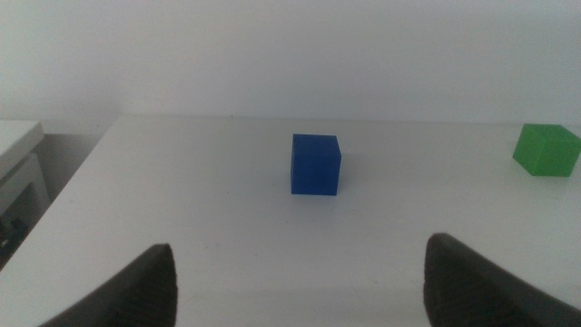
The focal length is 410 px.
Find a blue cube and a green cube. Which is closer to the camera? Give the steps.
Blue cube: pixel (315, 162), depth: about 43.8 cm
Green cube: pixel (547, 150), depth: about 50.3 cm
Comparison: 43.8 < 50.3
Closer to the camera: blue cube
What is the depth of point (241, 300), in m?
0.327
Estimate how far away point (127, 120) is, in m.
0.632
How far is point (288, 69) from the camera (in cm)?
61.6
